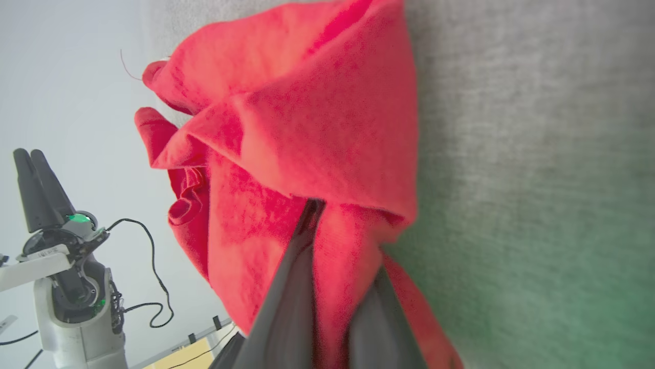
camera range to the spot at <493, 22> (cm) = 6.1
camera-to-spot at <482, 50> distance (cm) = 6.4
the spot at <461, 267> camera depth (cm) = 8.7
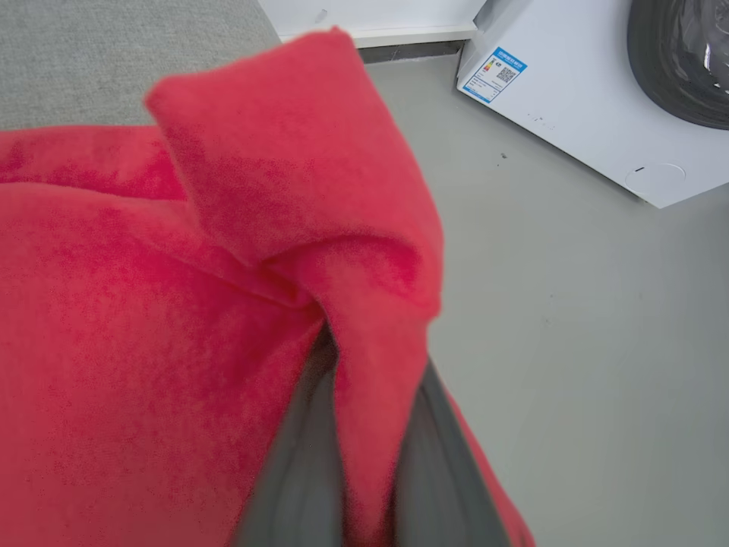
camera range to the spot at <42, 30> (cm) = 15.9
camera-to-spot at <62, 79> distance (cm) = 15.6
the spot at <50, 83> camera depth (cm) = 15.2
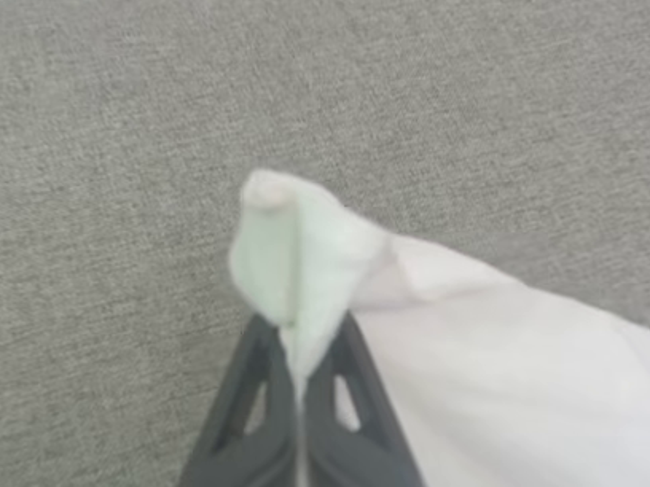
camera range to the spot at <413, 85> (cm) = 22.7
camera-to-spot at <515, 190> distance (cm) = 21.3
the spot at <150, 155> camera depth (cm) = 20.7
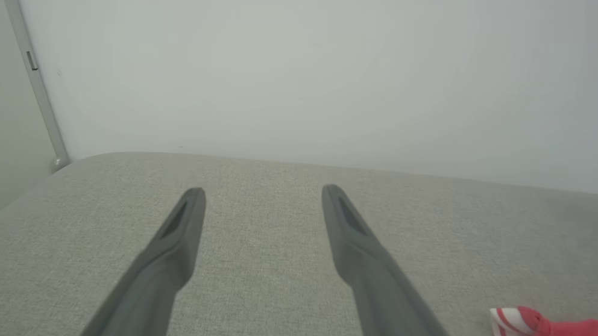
camera range to the spot at <463, 162> (cm) = 65.0
camera-to-spot at <451, 317> distance (cm) = 24.4
the spot at <300, 133> camera depth (cm) = 62.8
